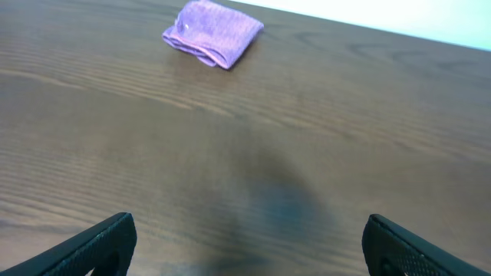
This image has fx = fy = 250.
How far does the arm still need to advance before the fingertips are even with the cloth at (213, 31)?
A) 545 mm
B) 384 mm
B

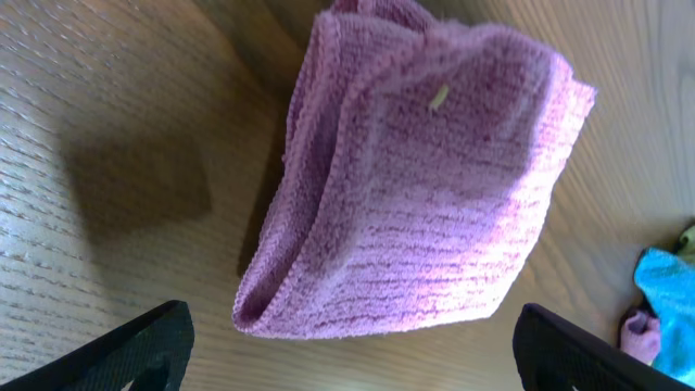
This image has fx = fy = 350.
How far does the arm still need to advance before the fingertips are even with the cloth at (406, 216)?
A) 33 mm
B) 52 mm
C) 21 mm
A

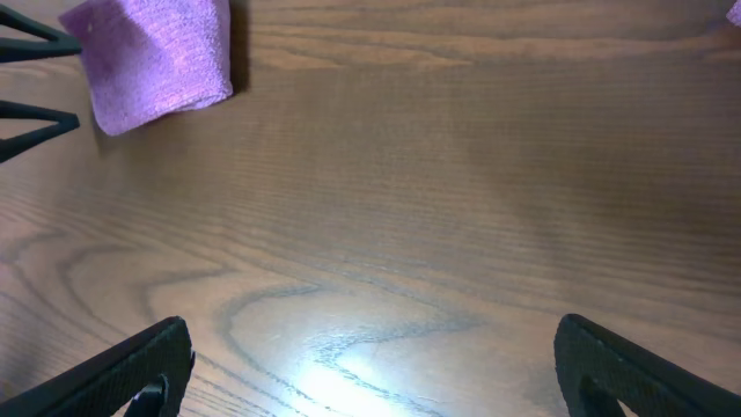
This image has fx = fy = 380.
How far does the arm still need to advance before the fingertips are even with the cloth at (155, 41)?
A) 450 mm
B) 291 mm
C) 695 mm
B

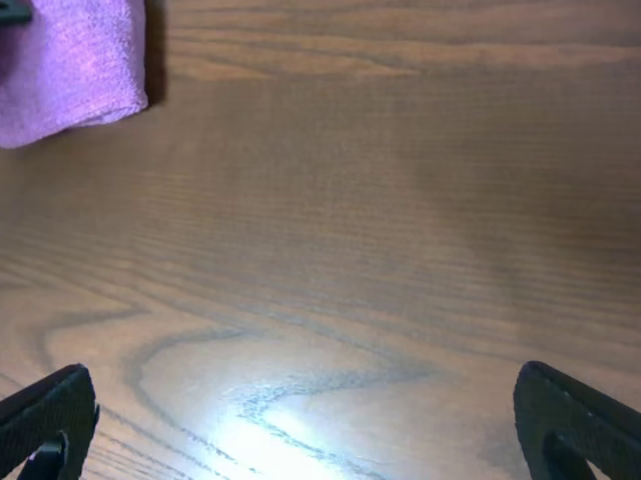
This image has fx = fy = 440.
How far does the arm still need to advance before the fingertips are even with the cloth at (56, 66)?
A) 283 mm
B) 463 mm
A

